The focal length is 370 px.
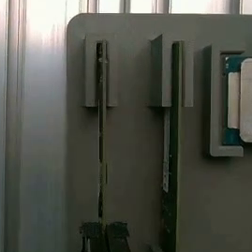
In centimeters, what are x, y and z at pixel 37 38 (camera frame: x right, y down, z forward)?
(-4.9, -4.7, 19.6)

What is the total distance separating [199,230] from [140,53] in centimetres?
10.2

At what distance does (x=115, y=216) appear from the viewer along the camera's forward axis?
0.663 feet

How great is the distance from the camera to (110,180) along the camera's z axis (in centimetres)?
20.1

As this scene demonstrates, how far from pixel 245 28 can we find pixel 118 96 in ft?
0.257

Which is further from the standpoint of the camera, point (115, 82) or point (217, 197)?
point (217, 197)

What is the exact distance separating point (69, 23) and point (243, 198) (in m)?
0.134

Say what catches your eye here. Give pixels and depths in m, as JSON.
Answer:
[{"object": "gray holder", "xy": [130, 167], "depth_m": 0.202}, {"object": "upright ram", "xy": [101, 106], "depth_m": 0.187}]

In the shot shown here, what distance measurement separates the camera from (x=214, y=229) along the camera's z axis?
211 mm

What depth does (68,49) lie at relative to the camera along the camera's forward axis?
0.196 metres

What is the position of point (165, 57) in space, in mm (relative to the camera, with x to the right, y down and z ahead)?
(19, -33, 184)

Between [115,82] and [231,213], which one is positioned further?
[231,213]

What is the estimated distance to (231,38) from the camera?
0.207 m

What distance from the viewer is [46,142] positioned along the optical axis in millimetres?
199

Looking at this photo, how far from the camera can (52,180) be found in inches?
7.90

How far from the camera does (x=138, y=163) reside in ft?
0.665

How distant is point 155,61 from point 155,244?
98mm
